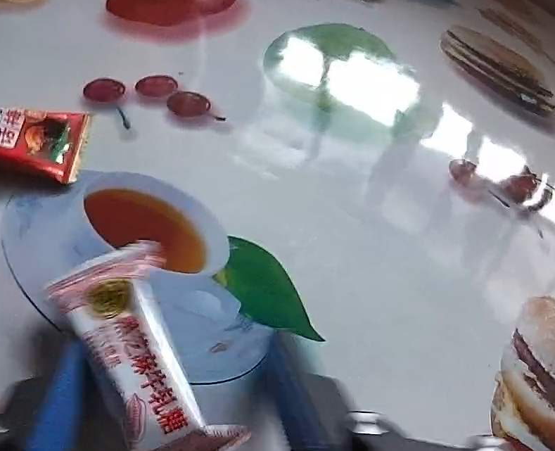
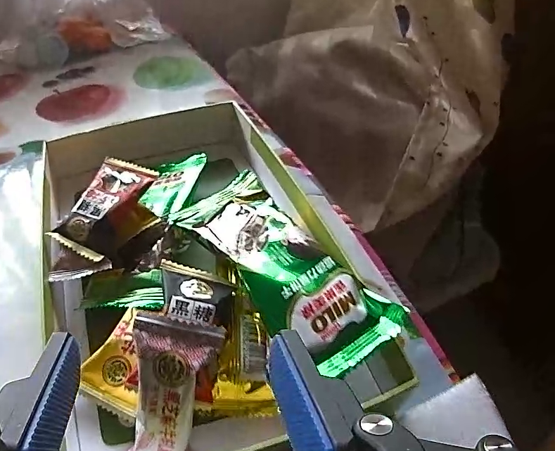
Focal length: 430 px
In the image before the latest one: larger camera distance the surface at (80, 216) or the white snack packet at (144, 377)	The surface at (80, 216).
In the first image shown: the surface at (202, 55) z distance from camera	20.7 cm.
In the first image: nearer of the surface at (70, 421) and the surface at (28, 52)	The surface at (70, 421).
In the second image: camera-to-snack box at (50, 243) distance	21.4 cm.
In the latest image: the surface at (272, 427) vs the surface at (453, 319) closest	The surface at (272, 427).
